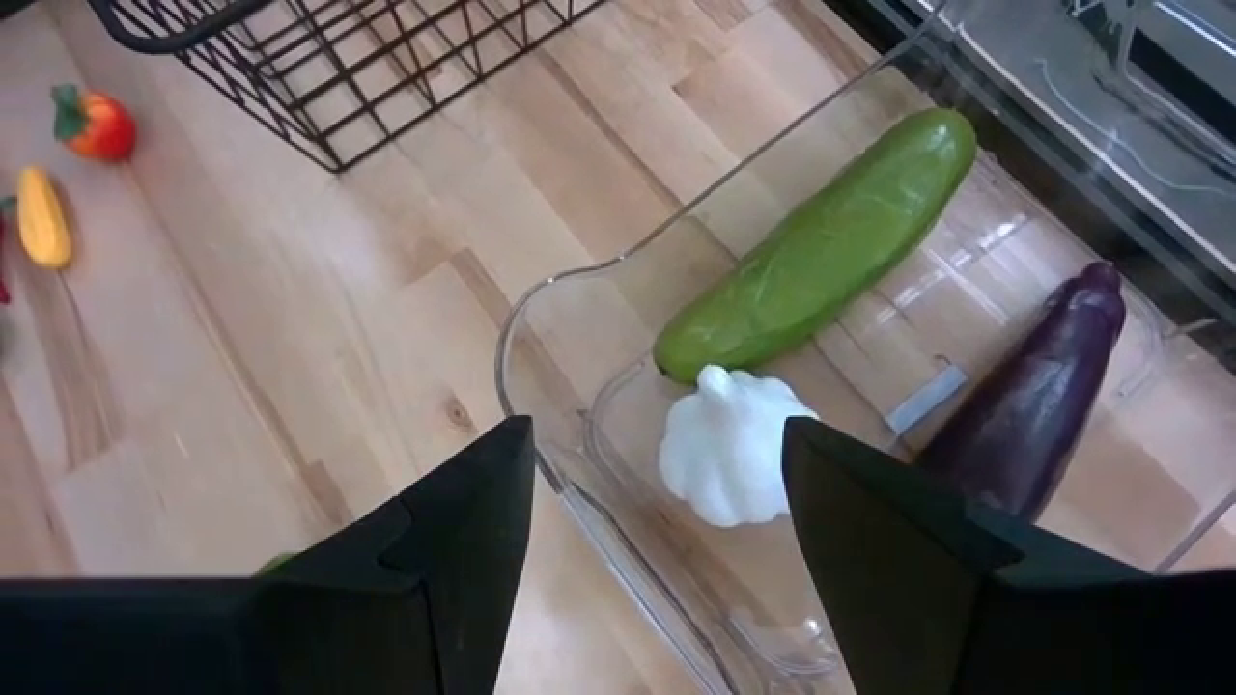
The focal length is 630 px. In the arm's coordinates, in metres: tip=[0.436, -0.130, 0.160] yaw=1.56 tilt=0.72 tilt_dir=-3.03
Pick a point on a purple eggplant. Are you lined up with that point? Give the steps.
Purple eggplant: at (1022, 377)
Going straight down, the gripper lands at: (683, 522)
Gap right in the image: about 0.128 m
Gap up in the image: about 0.048 m
Image right, in the arm's axes = (cos(yaw), sin(yaw)) = (cos(1.56), sin(1.56)) = (0.011, 1.000)
Image up, in the arm's axes = (-sin(yaw), cos(yaw)) = (-1.000, 0.011)
Move = gap right * image right + gap up * image up = 0.128 * (0.011, 1.000) + 0.048 * (-1.000, 0.011) = (-0.047, 0.129) m
Target = tip + move = (0.436, -0.130) + (-0.047, 0.129) = (0.389, -0.001) m
Length of the move = sqrt((-0.047)^2 + 0.129^2) = 0.137 m
Lined up (within 0.02 m)? 0.137 >= 0.02, so no
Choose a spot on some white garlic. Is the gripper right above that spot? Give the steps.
White garlic: at (730, 444)
Going straight down, the gripper lands at: (683, 522)
Gap right in the image: about 0.018 m
Gap up in the image: about 0.021 m
Image right, in the arm's axes = (cos(yaw), sin(yaw)) = (cos(1.56), sin(1.56)) = (0.011, 1.000)
Image up, in the arm's axes = (-sin(yaw), cos(yaw)) = (-1.000, 0.011)
Move = gap right * image right + gap up * image up = 0.018 * (0.011, 1.000) + 0.021 * (-1.000, 0.011) = (-0.021, 0.018) m
Target = tip + move = (0.436, -0.130) + (-0.021, 0.018) = (0.415, -0.112) m
Length of the move = sqrt((-0.021)^2 + 0.018^2) = 0.028 m
Lined up (within 0.02 m)? 0.028 >= 0.02, so no
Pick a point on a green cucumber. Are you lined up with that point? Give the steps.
Green cucumber: at (821, 244)
Going straight down, the gripper lands at: (683, 522)
Gap right in the image: about 0.058 m
Gap up in the image: about 0.100 m
Image right, in the arm's axes = (cos(yaw), sin(yaw)) = (cos(1.56), sin(1.56)) = (0.011, 1.000)
Image up, in the arm's axes = (-sin(yaw), cos(yaw)) = (-1.000, 0.011)
Move = gap right * image right + gap up * image up = 0.058 * (0.011, 1.000) + 0.100 * (-1.000, 0.011) = (-0.099, 0.059) m
Target = tip + move = (0.436, -0.130) + (-0.099, 0.059) = (0.337, -0.071) m
Length of the move = sqrt((-0.099)^2 + 0.059^2) = 0.115 m
Lined up (within 0.02 m)? 0.115 >= 0.02, so no
